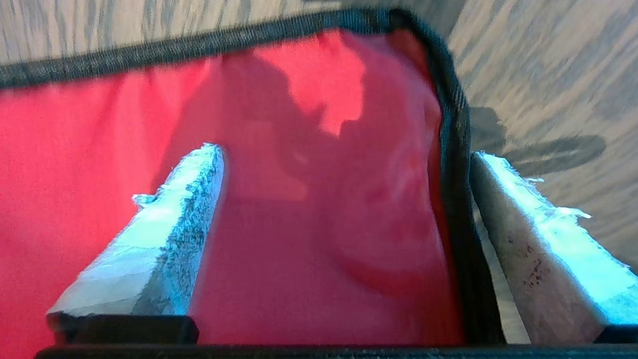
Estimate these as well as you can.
Question: Along the viewing direction, how far away is point (x=610, y=41)? Tell me briefly.
Answer: The camera is separated from point (x=610, y=41) by 139 millimetres.

Question: depth from camera for point (x=600, y=100)
Tell me briefly.
Answer: The range from the camera to point (x=600, y=100) is 156 millimetres.

Question: How far is point (x=554, y=166) located from point (x=610, y=41)? Tell me briefly.
Answer: Point (x=554, y=166) and point (x=610, y=41) are 66 millimetres apart.

Question: Can you estimate how far point (x=612, y=52) is from point (x=542, y=14)? Use a full sentence.
Answer: A string stretched from point (x=542, y=14) to point (x=612, y=52) would measure 39 millimetres.

Question: Please tell me whether point (x=542, y=14) or point (x=554, y=166) is farther from the camera. Use a full sentence.
Answer: In terms of distance to the camera, between point (x=542, y=14) and point (x=554, y=166) the larger belongs to point (x=554, y=166).

